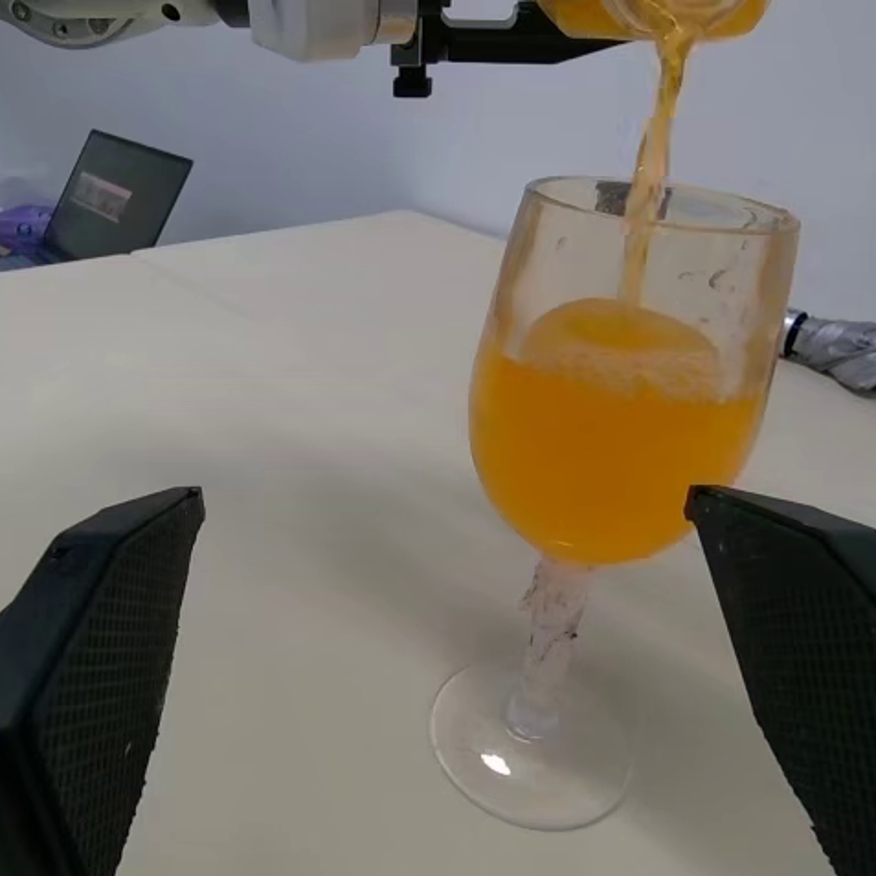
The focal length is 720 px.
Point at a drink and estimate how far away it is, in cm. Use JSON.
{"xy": [605, 414], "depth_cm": 15.9}
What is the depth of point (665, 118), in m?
0.144
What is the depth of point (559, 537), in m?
0.181
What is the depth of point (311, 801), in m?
0.213
